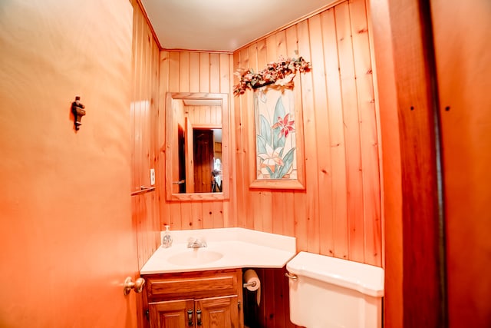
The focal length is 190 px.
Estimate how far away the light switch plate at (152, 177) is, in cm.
141.6
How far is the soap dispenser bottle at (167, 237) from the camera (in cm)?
151.0
